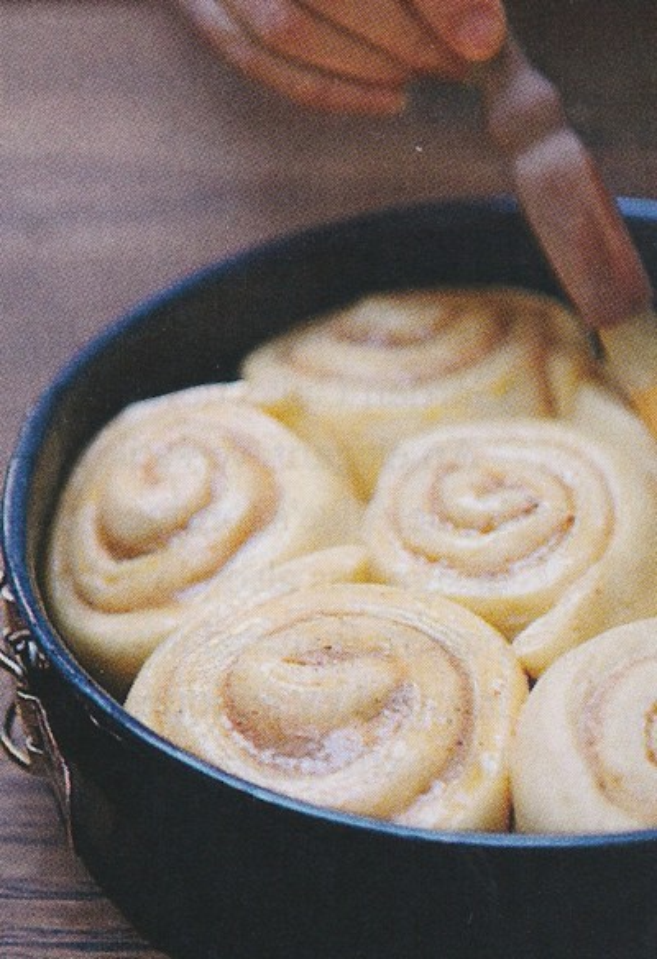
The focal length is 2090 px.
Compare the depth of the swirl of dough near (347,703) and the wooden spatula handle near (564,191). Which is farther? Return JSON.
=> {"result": "wooden spatula handle"}
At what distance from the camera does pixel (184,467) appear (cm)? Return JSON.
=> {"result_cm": 57.3}
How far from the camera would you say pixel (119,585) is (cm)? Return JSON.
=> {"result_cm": 55.0}
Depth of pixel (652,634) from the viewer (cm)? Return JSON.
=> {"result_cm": 49.9}
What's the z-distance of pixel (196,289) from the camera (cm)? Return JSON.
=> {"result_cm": 62.2}
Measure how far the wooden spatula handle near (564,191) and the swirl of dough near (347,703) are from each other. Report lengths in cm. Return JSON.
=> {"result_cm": 16.1}
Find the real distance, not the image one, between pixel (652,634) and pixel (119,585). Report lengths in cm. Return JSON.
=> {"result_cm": 14.2}
